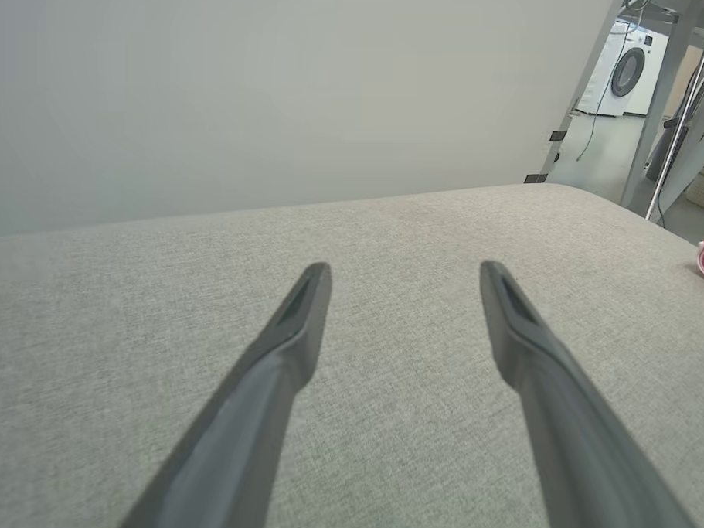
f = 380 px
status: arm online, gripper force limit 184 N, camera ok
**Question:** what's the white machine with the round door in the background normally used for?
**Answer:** washing clothes

**Question:** I'd like the distance from the camera to the washing machine near x=629, y=68. Answer in a sentence.
**Answer:** The washing machine near x=629, y=68 is at a depth of 1884 millimeters.

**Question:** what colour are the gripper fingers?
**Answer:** the gripper fingers are grey.

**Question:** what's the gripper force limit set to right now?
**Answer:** the gripper force limit is 184 N.

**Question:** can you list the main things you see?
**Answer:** grey fabric surface, pale panel, washing machine, metal frame, cables

